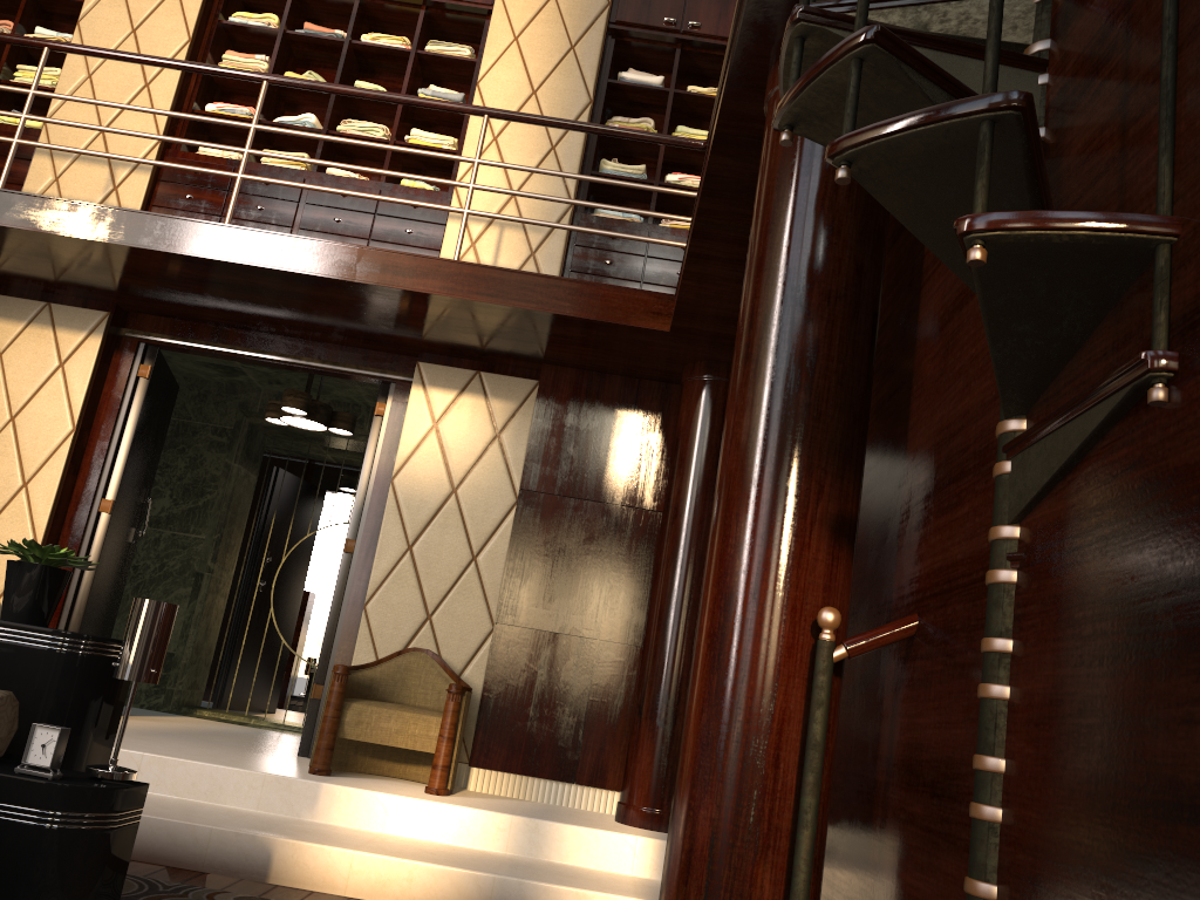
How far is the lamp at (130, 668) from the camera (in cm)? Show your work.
Opposite edges: (155, 599), (109, 780)
Actual span ≈ 41.6 cm
Span in pixels = √((155 - 109)² + (780 - 599)²) = 187 px
Focal length ≈ 1040 px
Distance = focal length × actual span / span in pixels = 1040 × 41.6 / 187 = 231.4 cm
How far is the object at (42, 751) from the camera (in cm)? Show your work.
Opposite edges: (47, 724), (37, 776)
Actual span ≈ 11.1 cm
Span in pixels = √((47 - 37)² + (776 - 724)²) = 53 px
Distance = focal length × actual span / span in pixels = 1040 × 11.1 / 53 = 217.8 cm
